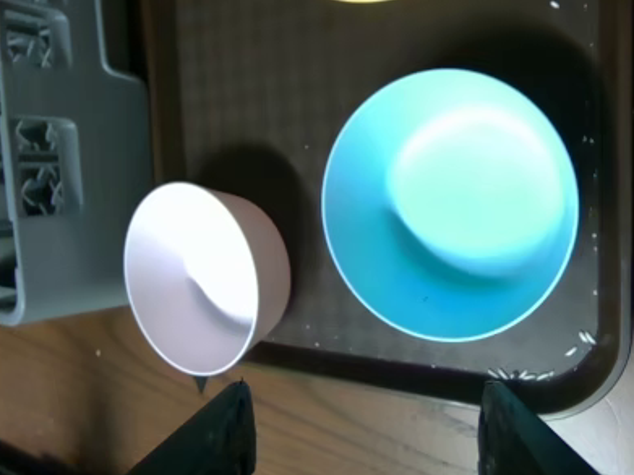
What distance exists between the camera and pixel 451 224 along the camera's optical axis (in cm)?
26.7

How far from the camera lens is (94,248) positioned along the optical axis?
0.378m

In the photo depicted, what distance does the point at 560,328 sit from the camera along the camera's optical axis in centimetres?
24.6

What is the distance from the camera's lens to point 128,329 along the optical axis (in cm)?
45.6

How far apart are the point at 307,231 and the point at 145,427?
252 millimetres

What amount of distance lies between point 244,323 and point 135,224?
9.7 centimetres

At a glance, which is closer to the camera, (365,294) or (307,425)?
(365,294)

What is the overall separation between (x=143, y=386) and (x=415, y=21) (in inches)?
14.11

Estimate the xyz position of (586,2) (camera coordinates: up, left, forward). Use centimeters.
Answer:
(10.4, -11.9, 22.2)

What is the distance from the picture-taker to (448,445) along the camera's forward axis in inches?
11.51

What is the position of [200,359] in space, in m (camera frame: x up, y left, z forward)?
(-0.078, 0.074, 0.346)

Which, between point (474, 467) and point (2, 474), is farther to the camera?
point (2, 474)

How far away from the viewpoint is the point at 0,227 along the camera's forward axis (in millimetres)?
389

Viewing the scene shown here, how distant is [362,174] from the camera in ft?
0.875

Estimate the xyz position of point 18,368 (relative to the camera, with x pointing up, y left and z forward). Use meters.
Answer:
(-0.137, 0.309, 0.573)

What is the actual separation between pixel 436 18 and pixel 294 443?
0.281 metres

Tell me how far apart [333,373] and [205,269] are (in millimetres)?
121

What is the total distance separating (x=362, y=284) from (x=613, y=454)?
145mm

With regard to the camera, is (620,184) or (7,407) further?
(7,407)

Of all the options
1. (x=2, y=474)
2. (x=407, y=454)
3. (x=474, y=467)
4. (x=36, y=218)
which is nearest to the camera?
(x=474, y=467)

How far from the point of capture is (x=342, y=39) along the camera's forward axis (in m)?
0.296

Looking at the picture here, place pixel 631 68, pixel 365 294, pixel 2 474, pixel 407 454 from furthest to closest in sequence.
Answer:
pixel 2 474
pixel 407 454
pixel 365 294
pixel 631 68

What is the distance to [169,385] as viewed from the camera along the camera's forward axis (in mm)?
433
